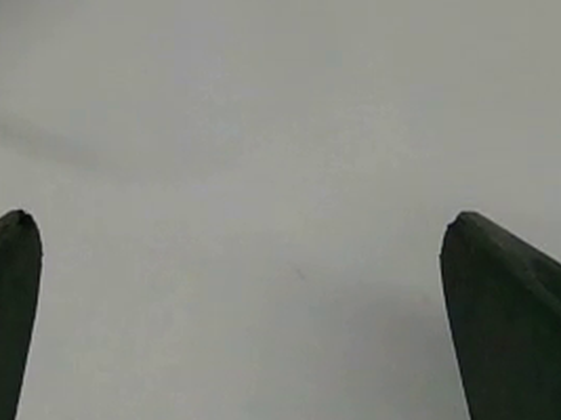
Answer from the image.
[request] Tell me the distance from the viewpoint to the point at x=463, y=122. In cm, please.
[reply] 35.5
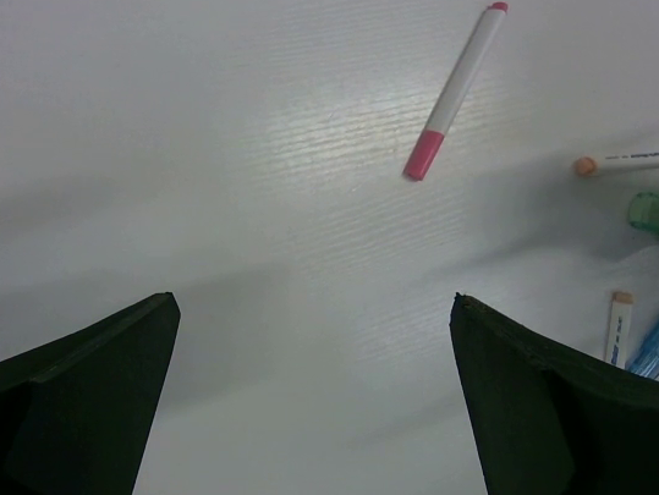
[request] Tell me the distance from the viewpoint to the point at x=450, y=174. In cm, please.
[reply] 31.0
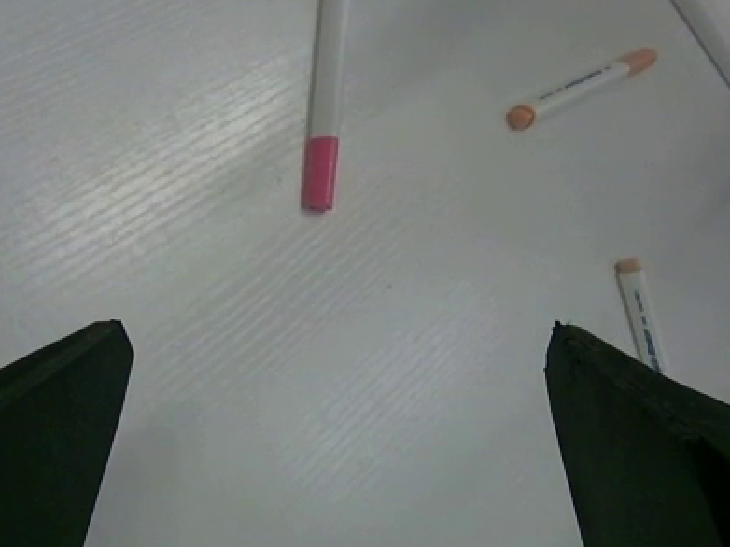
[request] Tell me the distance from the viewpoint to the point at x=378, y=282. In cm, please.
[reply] 32.8
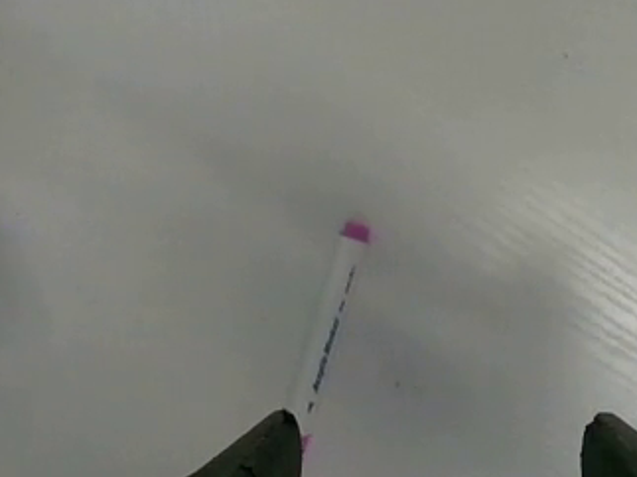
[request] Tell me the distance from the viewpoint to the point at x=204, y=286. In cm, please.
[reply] 34.5
